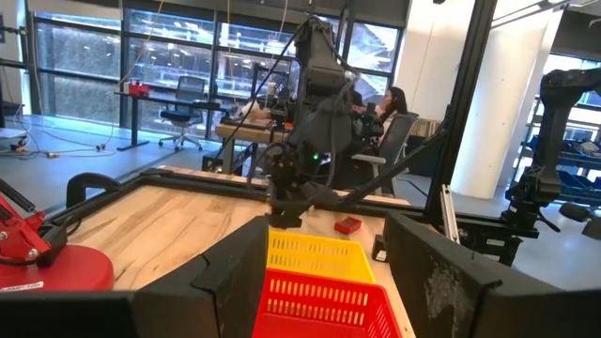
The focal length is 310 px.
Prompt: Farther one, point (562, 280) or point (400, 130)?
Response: point (562, 280)

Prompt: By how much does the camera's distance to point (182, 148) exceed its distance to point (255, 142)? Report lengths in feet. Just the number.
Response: 8.0

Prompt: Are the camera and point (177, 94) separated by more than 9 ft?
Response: yes

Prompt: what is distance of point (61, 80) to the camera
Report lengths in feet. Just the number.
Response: 14.3

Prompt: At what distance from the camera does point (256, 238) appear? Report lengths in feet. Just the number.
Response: 0.3

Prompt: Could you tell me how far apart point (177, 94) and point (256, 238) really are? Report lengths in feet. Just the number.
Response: 15.4

